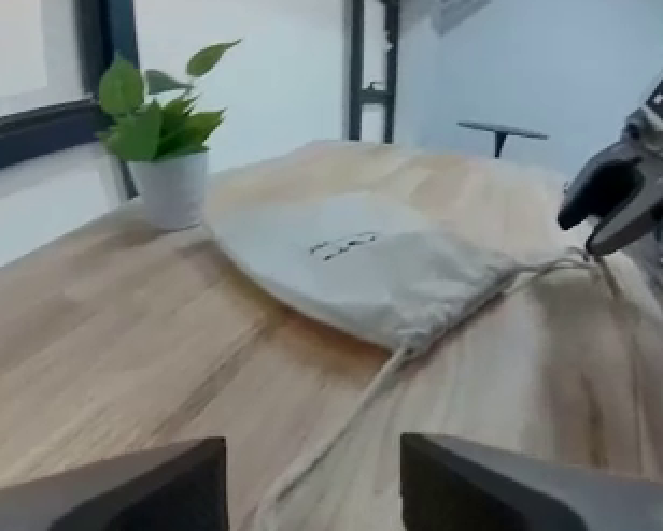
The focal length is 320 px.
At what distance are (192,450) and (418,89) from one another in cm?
316.3

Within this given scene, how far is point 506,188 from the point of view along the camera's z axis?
62.1 cm

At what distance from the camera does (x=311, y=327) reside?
0.792 ft

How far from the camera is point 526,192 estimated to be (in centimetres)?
60.4

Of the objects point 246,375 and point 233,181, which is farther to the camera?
point 233,181

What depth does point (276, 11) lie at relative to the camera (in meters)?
1.219

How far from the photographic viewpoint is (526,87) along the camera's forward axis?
2779mm

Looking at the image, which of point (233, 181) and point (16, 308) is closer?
point (16, 308)

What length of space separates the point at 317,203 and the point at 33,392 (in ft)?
1.271

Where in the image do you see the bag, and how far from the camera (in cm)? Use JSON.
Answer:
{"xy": [349, 250], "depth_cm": 32.2}

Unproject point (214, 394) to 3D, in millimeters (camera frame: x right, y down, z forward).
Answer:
(-71, 79, 182)

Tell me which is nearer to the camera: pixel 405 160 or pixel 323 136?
pixel 405 160

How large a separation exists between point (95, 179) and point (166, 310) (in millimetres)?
757

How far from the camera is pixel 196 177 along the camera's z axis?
0.380 metres

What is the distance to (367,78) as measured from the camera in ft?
7.196

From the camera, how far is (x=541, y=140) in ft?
9.597

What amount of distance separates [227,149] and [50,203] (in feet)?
2.243

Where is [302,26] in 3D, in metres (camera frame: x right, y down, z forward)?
(-0.127, -1.185, 1.416)
